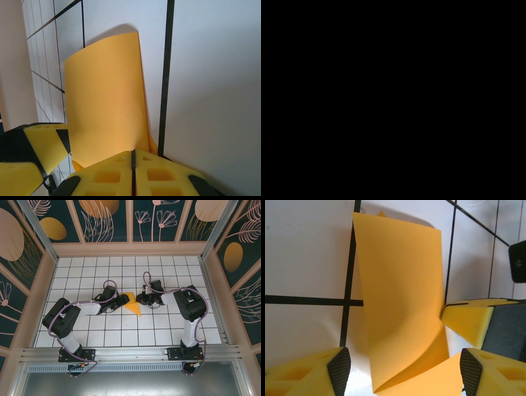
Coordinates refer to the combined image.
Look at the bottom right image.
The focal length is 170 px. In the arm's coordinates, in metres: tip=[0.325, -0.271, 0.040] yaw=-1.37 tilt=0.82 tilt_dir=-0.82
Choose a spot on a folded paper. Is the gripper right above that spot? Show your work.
Folded paper: at (405, 372)
Where the gripper would land: (375, 341)
Offset right in the picture: about 0.027 m
Offset up in the picture: about -0.032 m
Picture right, in the arm's axes = (cos(yaw), sin(yaw)) = (cos(-1.37), sin(-1.37)) = (0.199, -0.980)
Picture up, in the arm's axes = (-sin(yaw), cos(yaw)) = (0.980, 0.199)
Move = offset right * picture right + offset up * picture up = 0.027 * (0.199, -0.980) + (-0.032) * (0.980, 0.199) = (-0.026, -0.033) m
Goal = tip + move = (0.325, -0.271) + (-0.026, -0.033) = (0.299, -0.304) m
Length of the move = sqrt((-0.026)^2 + (-0.033)^2) = 0.042 m
Lined up (within 0.02 m)? 0.042 >= 0.02, so no
